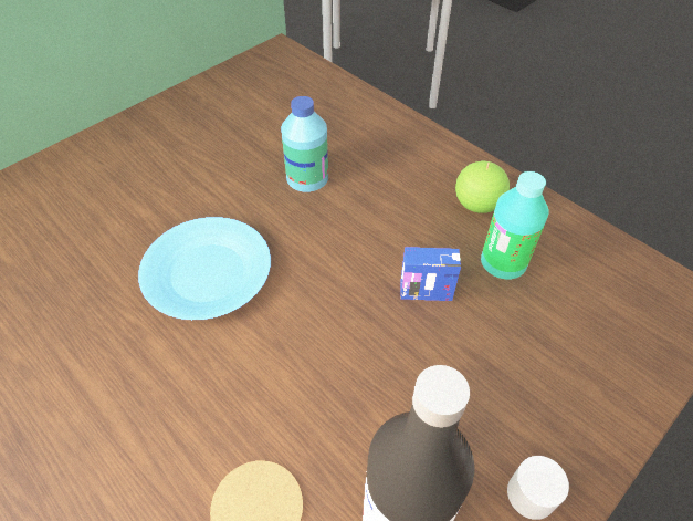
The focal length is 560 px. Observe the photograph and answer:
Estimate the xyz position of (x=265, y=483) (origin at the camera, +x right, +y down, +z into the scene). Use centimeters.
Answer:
(-8.2, 22.6, 57.1)

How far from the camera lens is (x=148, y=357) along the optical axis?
0.665m

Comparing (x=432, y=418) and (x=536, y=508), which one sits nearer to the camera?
(x=432, y=418)

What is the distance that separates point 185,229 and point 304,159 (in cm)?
19.0

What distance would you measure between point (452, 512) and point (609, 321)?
40.8cm

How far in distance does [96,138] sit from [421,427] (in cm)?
79.5

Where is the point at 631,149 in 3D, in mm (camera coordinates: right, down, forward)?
(968, -375, 1919)

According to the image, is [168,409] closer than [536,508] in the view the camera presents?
No

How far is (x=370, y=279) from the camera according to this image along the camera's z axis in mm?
738

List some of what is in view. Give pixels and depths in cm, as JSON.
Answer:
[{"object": "box", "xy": [429, 273], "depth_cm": 67.3}, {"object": "bottle", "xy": [421, 457], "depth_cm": 35.5}, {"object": "cylinder", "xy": [537, 487], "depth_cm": 53.1}]

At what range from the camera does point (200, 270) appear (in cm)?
74.1

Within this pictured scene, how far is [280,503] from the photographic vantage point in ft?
1.834

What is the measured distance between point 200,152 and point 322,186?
0.211 metres

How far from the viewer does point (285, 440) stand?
1.978 feet

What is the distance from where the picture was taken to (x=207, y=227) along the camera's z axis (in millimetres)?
775

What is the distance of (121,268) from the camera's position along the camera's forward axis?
74.9cm

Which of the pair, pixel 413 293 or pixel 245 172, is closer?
pixel 413 293

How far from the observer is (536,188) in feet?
2.082
